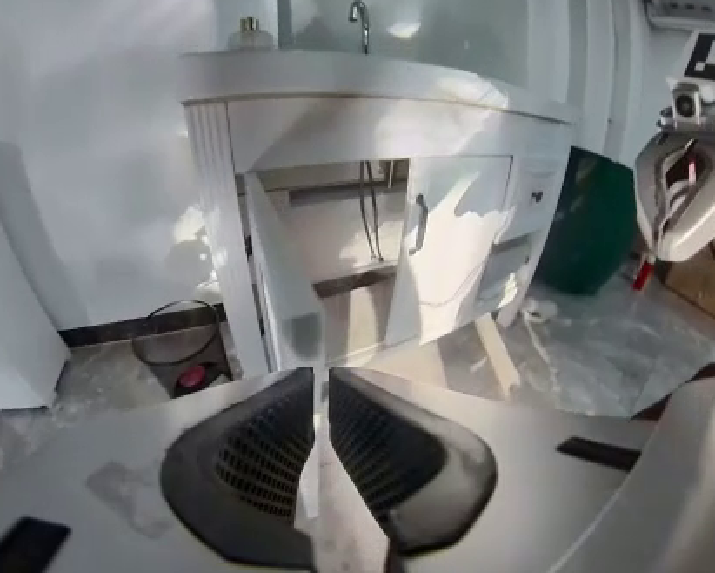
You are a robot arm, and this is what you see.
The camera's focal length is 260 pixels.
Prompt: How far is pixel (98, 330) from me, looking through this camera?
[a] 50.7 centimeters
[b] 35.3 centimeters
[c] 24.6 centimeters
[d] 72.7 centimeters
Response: [d] 72.7 centimeters

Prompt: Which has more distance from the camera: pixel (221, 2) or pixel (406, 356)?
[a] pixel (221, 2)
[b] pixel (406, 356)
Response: [b] pixel (406, 356)

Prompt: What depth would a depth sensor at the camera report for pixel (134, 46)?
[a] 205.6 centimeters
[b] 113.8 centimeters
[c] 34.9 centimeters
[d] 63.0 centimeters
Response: [c] 34.9 centimeters

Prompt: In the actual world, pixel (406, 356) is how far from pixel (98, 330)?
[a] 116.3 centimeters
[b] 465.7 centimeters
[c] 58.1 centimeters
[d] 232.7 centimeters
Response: [a] 116.3 centimeters

